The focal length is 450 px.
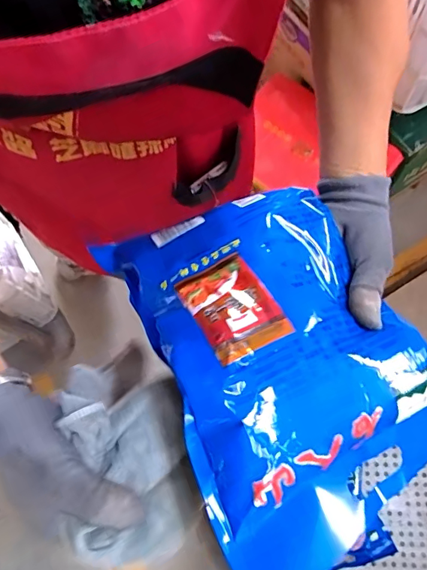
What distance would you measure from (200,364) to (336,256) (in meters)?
0.148

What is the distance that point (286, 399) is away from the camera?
26.7cm

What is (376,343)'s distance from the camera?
31.1 cm

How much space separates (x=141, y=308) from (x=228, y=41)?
0.185 meters

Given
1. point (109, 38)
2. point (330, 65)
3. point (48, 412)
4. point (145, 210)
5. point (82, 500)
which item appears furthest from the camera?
point (145, 210)

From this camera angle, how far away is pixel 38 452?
0.895 ft

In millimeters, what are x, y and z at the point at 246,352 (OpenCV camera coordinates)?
(21, 42, 280)

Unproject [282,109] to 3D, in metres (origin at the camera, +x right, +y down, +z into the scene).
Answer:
(0.171, -0.426, 1.100)

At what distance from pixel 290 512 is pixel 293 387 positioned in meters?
0.072

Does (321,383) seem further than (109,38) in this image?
Yes

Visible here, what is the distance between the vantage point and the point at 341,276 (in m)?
0.350

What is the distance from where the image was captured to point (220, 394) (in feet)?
0.886

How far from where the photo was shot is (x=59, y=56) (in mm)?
185

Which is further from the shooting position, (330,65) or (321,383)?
(330,65)

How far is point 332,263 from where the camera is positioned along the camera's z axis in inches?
13.68

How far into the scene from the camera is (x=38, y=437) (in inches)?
11.07

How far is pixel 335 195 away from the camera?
376 millimetres

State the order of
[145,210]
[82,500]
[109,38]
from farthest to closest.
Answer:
[145,210], [82,500], [109,38]

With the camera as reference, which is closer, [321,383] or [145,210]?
[321,383]

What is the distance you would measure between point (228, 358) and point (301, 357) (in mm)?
46

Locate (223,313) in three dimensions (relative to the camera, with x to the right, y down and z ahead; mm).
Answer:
(7, 18, 293)

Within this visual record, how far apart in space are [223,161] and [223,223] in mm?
169

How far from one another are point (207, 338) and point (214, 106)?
0.141 m
